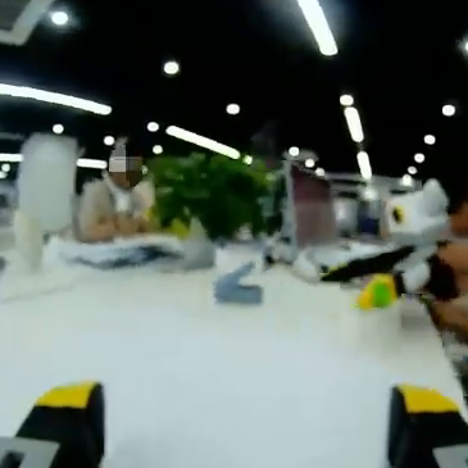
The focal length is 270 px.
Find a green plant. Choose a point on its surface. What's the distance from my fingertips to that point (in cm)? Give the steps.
Where the fingertips would meet: at (252, 368), depth ~ 12.4 cm
Green plant: at (216, 189), depth ~ 54.2 cm
Forward = object depth - fingertip depth = 54.2 - 12.4 = 41.8 cm
Right of the fingertips ~ -8.4 cm
Down from the fingertips ~ -20.1 cm
Total distance = sqrt(forward**2 + right**2 + down**2) = sqrt(41.8**2 + (-8.4)**2 + (-20.1)**2) = 47.1 cm
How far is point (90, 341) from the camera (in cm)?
21.8
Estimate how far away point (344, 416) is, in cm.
14.9
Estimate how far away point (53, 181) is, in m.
3.694
